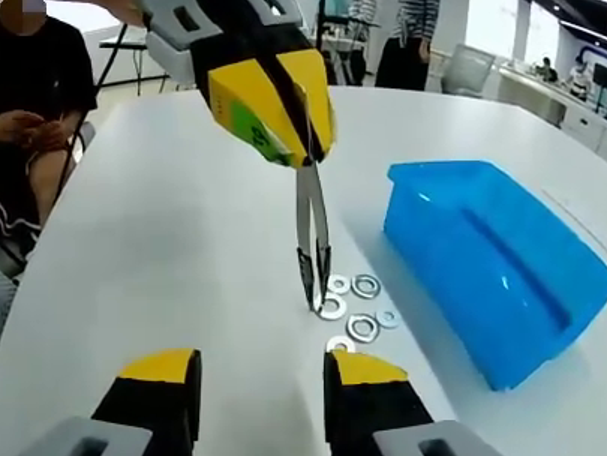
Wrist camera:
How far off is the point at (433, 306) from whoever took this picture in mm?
186
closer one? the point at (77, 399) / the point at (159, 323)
point at (77, 399)
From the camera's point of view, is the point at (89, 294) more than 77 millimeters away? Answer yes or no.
yes
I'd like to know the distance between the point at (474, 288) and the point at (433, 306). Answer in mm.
37
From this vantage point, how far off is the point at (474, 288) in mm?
155
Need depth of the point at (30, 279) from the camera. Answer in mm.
157
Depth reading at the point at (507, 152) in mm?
438
